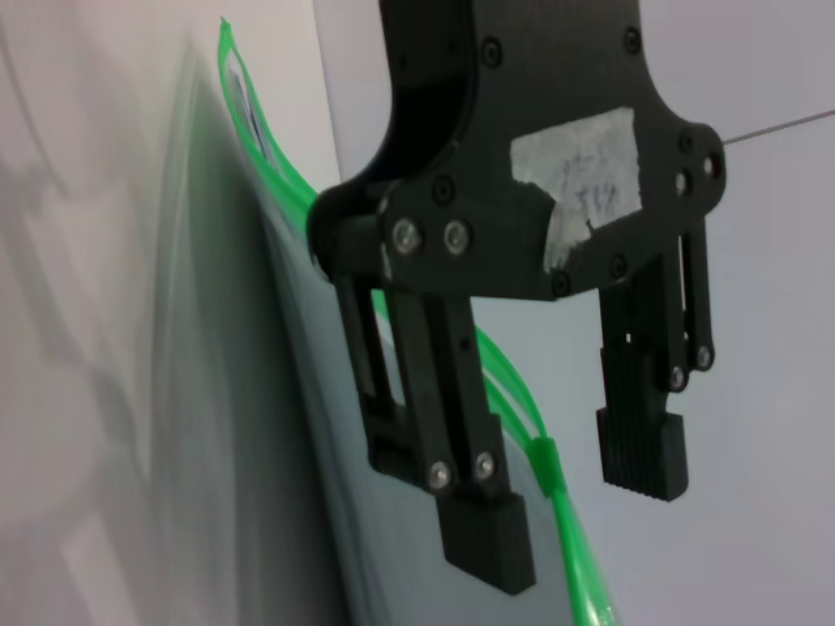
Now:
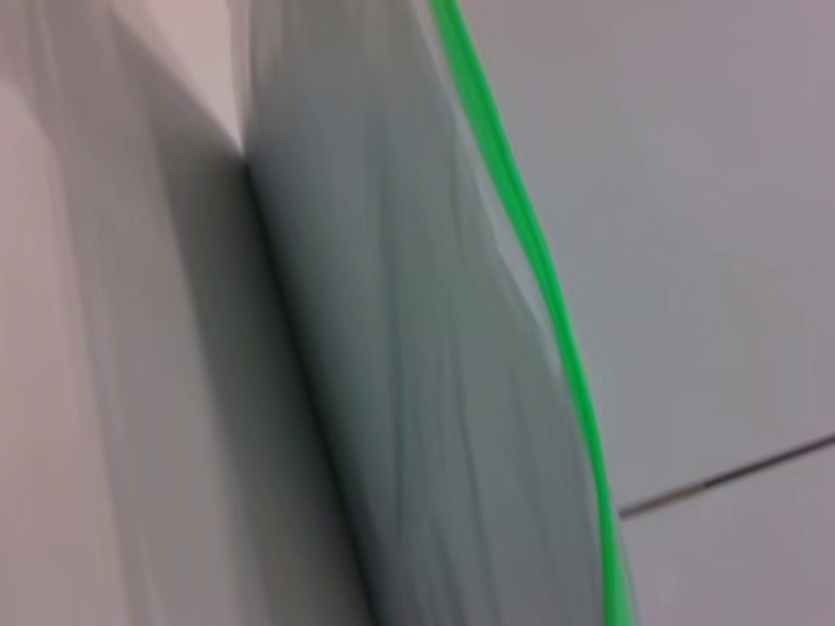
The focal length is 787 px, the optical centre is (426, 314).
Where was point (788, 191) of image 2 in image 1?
out of view
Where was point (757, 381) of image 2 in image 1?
out of view
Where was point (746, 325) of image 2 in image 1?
out of view
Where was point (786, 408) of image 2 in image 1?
out of view
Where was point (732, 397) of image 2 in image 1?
out of view
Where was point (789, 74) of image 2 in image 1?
out of view
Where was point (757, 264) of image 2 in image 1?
out of view
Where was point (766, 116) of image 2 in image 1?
out of view
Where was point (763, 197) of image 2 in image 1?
out of view
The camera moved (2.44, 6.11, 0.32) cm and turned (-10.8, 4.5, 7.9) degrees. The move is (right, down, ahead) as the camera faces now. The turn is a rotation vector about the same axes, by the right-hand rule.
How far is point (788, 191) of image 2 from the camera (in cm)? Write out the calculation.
Same point in image 1: out of view, so can't triangulate
Depth: about 41.1 cm
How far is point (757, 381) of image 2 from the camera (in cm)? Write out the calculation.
Same point in image 1: out of view, so can't triangulate
Depth: about 38.0 cm
